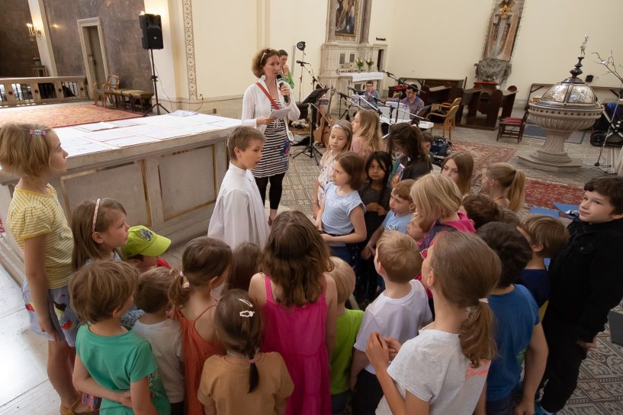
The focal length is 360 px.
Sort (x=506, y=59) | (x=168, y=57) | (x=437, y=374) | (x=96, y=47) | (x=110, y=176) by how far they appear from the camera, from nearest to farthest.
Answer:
1. (x=437, y=374)
2. (x=110, y=176)
3. (x=168, y=57)
4. (x=96, y=47)
5. (x=506, y=59)

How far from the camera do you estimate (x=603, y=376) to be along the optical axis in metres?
2.37

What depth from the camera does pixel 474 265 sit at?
1019 mm

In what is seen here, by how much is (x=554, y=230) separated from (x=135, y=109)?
1005 cm

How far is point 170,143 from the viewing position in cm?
288

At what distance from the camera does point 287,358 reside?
56.7 inches

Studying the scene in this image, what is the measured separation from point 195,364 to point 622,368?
2.80 metres

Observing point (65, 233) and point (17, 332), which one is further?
point (17, 332)

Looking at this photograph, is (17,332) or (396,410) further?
(17,332)

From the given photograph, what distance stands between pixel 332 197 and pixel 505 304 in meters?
1.22

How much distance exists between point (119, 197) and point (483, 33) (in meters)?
14.0

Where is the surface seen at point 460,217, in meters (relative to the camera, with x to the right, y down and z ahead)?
(0.77, 0.05, 1.88)

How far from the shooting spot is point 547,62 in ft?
39.3

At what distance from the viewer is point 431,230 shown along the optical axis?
1854 millimetres

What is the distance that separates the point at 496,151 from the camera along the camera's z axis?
7.91m

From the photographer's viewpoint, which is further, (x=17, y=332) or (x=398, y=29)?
(x=398, y=29)

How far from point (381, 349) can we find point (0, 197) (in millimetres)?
2768

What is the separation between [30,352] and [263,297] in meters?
1.77

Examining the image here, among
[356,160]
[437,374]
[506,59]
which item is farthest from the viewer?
[506,59]

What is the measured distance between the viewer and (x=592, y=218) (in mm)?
1653

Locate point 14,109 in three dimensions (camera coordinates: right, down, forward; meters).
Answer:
(-7.97, -2.63, 9.53)

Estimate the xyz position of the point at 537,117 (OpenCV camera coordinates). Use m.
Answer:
(4.25, -1.70, 6.86)

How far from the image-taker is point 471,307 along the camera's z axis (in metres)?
1.05
